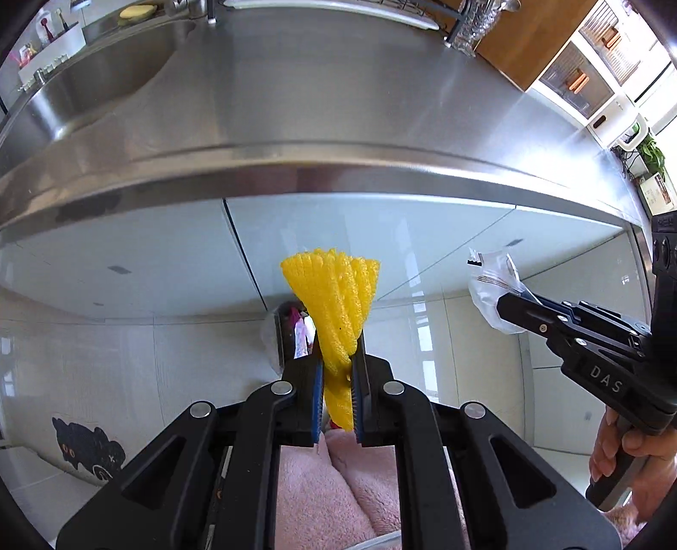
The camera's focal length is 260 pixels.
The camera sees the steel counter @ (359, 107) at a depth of 19.1cm.
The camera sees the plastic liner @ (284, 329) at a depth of 58.9cm.
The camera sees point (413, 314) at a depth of 99.2cm.
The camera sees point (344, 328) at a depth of 9.6cm.
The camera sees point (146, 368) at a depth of 73.6cm.
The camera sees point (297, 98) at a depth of 18.1cm.
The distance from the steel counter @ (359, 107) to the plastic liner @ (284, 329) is 50.1cm.
